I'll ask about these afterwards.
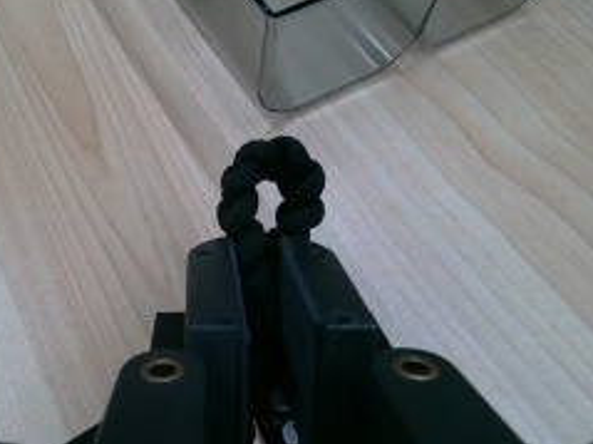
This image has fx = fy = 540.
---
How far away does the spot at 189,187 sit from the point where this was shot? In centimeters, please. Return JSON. {"estimate_cm": 16.1}
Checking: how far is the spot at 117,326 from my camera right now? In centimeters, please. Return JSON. {"estimate_cm": 13.8}
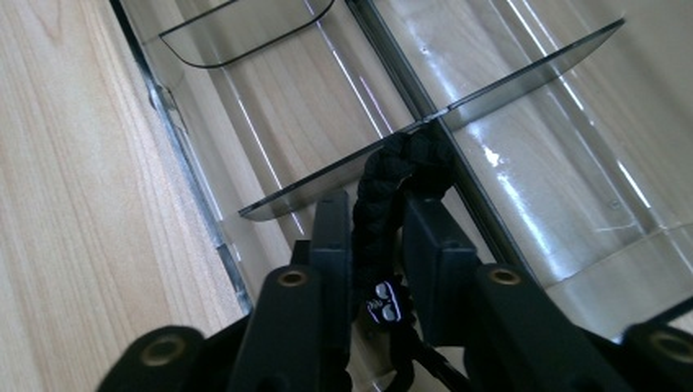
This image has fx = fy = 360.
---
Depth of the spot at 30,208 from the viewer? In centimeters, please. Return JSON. {"estimate_cm": 12.3}
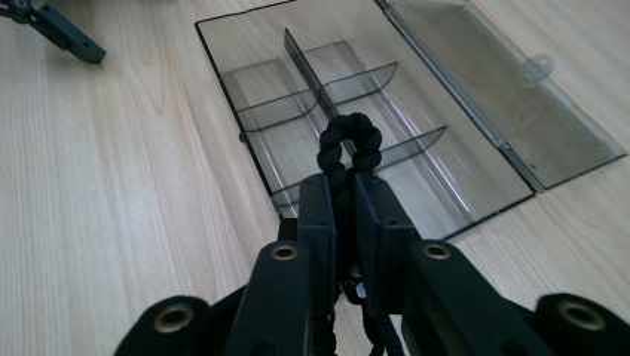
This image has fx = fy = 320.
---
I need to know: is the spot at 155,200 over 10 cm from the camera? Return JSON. {"estimate": true}
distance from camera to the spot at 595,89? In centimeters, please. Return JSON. {"estimate_cm": 26.2}
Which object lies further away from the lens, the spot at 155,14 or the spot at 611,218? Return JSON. {"estimate": "spot at 155,14"}
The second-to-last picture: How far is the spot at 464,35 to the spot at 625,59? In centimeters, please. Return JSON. {"estimate_cm": 5.5}
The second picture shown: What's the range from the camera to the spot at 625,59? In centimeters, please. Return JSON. {"estimate_cm": 12.2}
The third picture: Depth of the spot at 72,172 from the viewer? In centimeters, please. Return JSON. {"estimate_cm": 19.6}
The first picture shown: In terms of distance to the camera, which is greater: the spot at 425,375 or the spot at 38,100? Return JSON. {"estimate": "spot at 38,100"}
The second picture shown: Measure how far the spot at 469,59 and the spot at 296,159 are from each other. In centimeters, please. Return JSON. {"estimate_cm": 7.0}
